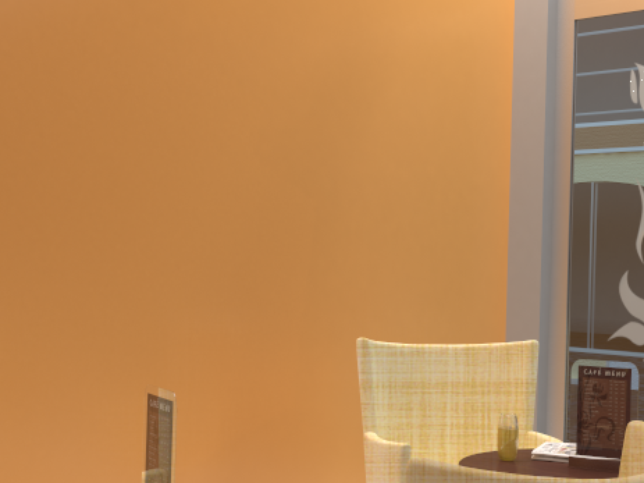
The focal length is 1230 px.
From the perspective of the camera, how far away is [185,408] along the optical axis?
15.5ft

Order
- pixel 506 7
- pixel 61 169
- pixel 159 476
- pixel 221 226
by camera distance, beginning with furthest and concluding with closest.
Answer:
1. pixel 506 7
2. pixel 221 226
3. pixel 61 169
4. pixel 159 476

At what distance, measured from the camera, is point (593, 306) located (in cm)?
589

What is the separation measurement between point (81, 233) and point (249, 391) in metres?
1.02

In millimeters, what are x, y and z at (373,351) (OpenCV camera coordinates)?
(192, 411, 4611)

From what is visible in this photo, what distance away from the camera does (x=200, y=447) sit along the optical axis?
4778 millimetres

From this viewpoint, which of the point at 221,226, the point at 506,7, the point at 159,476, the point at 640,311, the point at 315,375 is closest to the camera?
the point at 159,476

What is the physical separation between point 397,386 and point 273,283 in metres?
0.70

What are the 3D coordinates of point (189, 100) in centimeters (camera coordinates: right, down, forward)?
(-51, -54, 473)

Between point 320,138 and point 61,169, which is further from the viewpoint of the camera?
point 320,138

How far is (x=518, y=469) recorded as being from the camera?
148 inches

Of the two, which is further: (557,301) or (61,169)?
(557,301)

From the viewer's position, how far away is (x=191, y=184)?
4.73 m

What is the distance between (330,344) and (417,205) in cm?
83

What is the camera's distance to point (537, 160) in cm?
604

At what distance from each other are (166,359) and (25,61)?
1.23 metres

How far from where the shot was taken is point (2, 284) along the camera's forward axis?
416 centimetres

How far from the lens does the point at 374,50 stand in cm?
545

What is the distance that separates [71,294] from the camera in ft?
14.3

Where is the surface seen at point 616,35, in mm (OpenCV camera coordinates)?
(1387, -969, 5850)

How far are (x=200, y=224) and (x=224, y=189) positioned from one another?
0.18m

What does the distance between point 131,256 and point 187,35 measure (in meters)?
0.88
